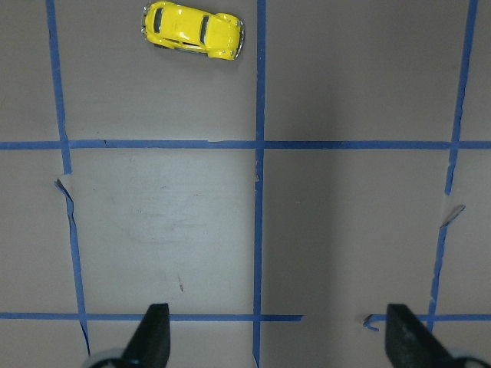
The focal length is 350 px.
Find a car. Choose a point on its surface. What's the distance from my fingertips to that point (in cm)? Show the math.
Where the fingertips would meet: pixel (275, 312), depth: about 16.0 cm
Car: pixel (171, 26), depth: about 38.9 cm
Ahead = object depth - fingertip depth = 38.9 - 16.0 = 22.9 cm
Right of the fingertips: about -9.7 cm
Down from the fingertips: about -23.1 cm
Straight-line distance = sqrt(ahead^2 + right^2 + down^2) = sqrt(22.9^2 + (-9.7)^2 + (-23.1)^2) = 33.9 cm
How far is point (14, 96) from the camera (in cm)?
42.6
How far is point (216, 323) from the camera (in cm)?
49.5
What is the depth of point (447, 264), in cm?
47.6
